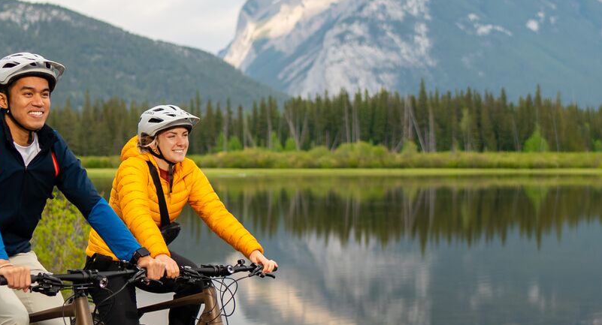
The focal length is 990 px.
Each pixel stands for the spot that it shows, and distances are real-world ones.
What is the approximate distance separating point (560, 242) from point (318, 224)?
1346 cm

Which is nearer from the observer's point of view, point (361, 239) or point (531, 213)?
point (361, 239)

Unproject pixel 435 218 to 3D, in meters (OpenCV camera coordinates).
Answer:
(7.63, 3.15, 57.00)

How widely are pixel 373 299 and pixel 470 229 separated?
2160 cm

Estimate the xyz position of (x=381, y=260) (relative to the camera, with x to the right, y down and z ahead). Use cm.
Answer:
(301, 369, 3762)

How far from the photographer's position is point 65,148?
20.2 feet

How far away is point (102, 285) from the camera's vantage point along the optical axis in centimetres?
602

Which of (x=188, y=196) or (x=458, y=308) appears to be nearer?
(x=188, y=196)

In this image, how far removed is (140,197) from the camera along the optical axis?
23.1 ft

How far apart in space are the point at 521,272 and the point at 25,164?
3036 centimetres

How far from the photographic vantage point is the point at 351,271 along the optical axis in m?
35.0

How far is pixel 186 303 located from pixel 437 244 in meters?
37.0

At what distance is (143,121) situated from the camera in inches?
278

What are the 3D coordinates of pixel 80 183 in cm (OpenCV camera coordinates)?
(-138, 13, 620)

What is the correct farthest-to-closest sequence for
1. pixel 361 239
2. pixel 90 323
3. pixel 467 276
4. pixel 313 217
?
pixel 313 217 > pixel 361 239 > pixel 467 276 > pixel 90 323

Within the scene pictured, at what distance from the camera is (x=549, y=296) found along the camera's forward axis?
30.0 metres

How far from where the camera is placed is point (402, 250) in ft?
134

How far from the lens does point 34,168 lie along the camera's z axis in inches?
237

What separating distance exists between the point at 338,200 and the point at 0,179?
225 ft

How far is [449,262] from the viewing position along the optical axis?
37.1m

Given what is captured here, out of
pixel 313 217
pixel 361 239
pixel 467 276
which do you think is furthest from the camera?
pixel 313 217

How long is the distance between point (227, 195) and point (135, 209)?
72359 mm

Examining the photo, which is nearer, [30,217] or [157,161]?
[30,217]
